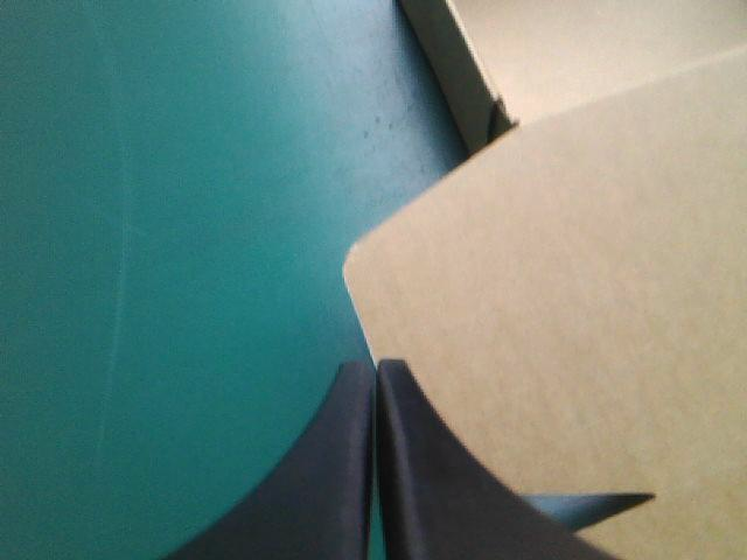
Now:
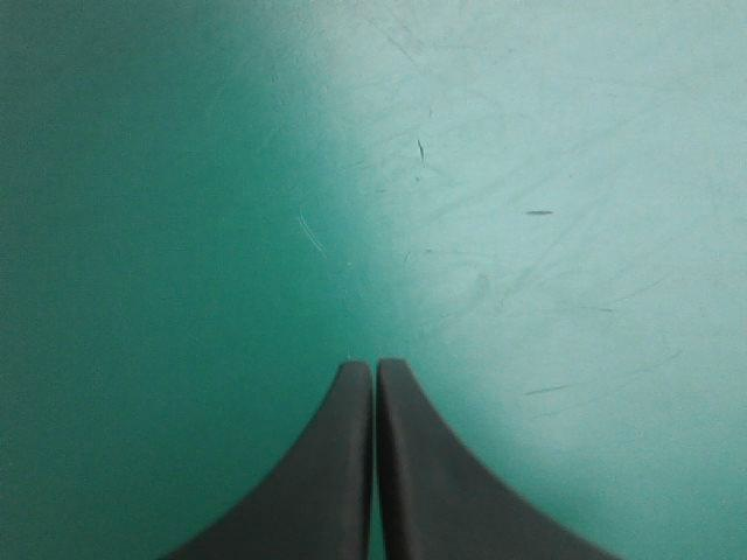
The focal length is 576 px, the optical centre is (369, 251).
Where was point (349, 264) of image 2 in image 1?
hidden
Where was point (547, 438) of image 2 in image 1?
hidden
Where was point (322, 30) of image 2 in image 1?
[362, 238]
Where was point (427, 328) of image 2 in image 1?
hidden
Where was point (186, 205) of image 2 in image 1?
[263, 358]
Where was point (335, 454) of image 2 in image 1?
on the gripper
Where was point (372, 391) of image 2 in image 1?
on the gripper
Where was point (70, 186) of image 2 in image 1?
[182, 339]
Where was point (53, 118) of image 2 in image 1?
[170, 288]
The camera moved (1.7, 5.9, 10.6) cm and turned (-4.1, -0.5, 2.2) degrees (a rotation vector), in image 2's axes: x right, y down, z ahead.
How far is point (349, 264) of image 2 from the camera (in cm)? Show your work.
Same point in image 1: hidden, so can't triangulate
Depth ≈ 21.6 cm
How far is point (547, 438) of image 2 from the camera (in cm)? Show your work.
Same point in image 1: hidden, so can't triangulate
Depth ≈ 19.5 cm
